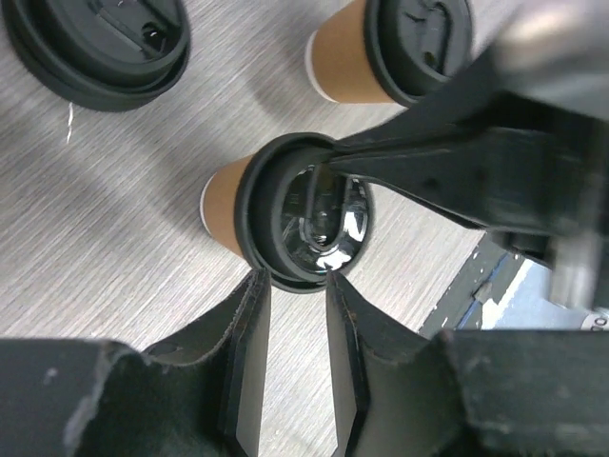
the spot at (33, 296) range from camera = 22.0 centimetres
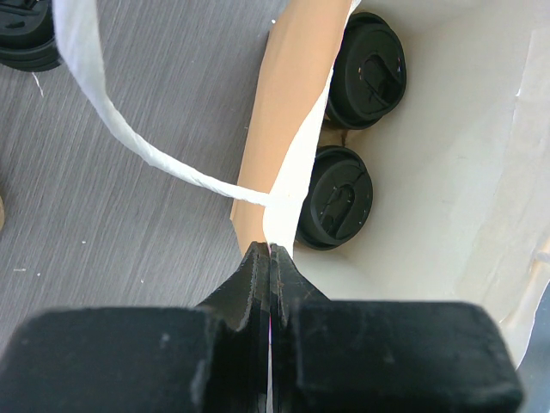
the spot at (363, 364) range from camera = 3.1 centimetres
